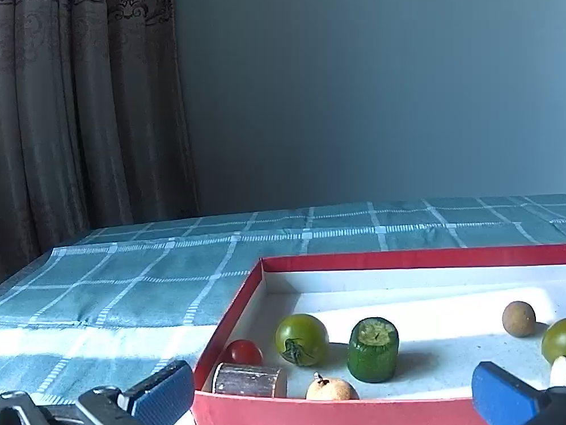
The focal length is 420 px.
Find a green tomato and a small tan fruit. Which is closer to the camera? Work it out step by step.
Green tomato: at (301, 339), depth ≈ 26.4 cm
Small tan fruit: at (332, 388), depth ≈ 21.0 cm
Comparison: 21.0 < 26.4
Closer: small tan fruit
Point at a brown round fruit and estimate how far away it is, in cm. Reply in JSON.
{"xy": [519, 318], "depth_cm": 27.5}
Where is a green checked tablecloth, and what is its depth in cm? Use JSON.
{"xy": [119, 288], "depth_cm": 40.7}
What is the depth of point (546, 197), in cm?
65.2
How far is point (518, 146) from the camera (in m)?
1.053
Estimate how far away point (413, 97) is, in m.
1.085
